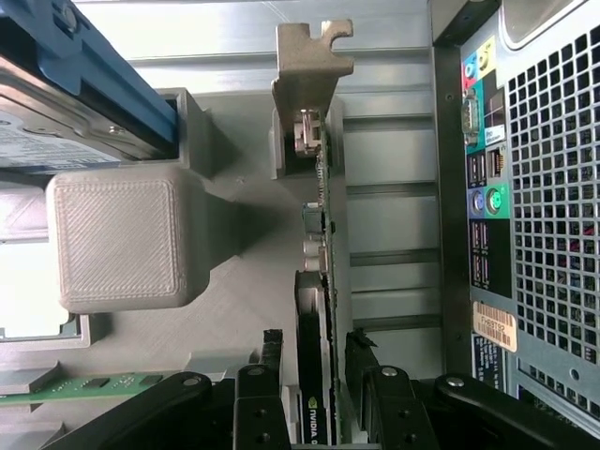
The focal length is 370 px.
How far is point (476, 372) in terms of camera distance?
20.7 cm

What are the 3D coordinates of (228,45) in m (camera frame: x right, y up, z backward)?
(-0.042, 0.108, -0.215)

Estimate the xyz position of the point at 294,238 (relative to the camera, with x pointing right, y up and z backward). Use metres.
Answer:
(-0.003, -0.005, -0.214)

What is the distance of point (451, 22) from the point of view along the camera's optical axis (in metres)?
0.18

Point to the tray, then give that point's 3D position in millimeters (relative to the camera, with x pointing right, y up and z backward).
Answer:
(234, 291), at (-37, -36, -213)

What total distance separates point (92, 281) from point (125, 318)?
0.511ft

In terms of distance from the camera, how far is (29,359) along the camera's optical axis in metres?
0.20

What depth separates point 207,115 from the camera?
0.21 metres

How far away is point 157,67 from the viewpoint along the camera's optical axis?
0.703 feet

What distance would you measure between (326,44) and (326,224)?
0.196ft

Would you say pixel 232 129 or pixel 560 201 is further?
pixel 232 129

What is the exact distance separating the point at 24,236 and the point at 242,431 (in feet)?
0.61

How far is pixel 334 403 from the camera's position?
0.14 metres

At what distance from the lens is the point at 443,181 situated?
202mm

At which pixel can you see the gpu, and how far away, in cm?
(322, 216), 13.6 cm

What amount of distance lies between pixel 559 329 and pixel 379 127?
13.7cm

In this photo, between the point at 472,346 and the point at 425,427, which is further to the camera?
the point at 472,346

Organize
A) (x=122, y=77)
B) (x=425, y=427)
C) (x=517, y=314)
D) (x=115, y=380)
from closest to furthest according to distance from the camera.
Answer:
1. (x=425, y=427)
2. (x=122, y=77)
3. (x=517, y=314)
4. (x=115, y=380)

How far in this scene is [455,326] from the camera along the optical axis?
8.17 inches
